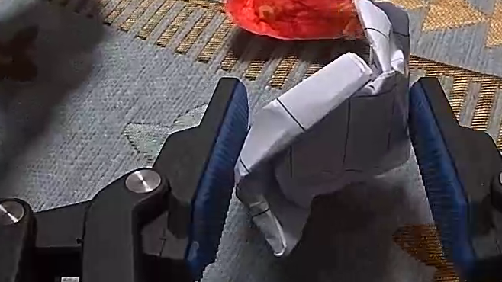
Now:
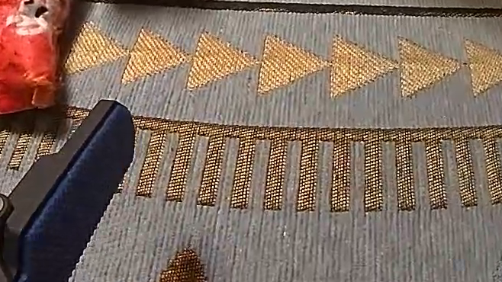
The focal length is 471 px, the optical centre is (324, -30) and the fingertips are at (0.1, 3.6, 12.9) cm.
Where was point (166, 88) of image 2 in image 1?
[466, 42]
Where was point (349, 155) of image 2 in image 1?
out of view
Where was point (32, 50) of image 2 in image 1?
out of view
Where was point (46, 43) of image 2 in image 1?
out of view
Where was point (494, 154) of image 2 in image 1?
out of view
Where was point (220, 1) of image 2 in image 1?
out of view
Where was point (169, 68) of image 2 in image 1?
[469, 24]
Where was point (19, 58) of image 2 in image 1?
out of view
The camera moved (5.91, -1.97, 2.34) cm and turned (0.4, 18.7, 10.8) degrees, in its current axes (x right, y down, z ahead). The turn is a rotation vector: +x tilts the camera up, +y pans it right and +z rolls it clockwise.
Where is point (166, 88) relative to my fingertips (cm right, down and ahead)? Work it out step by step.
Match in image 1: (466, 42)
Lens distortion: too large to triangulate
Depth ≈ 16.3 cm
Right of the camera ≈ -5.8 cm
Down from the camera ≈ 4.3 cm
From the fingertips = (right, down, depth) − fingertips = (-5.8, 4.3, 16.3) − (0.1, 3.6, 12.9) = (-5.9, 0.7, 3.4) cm
Would closing now pinch that exact spot? no
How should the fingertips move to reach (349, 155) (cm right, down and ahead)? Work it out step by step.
Match in image 1: out of view, so can't triangulate
Depth ≈ 14.8 cm
Right of the camera ≈ 0.8 cm
Down from the camera ≈ 6.1 cm
From the fingertips = (right, down, depth) − fingertips = (0.8, 6.1, 14.8) − (0.1, 3.6, 12.9) = (0.7, 2.5, 1.9) cm
Would closing now pinch that exact spot? no
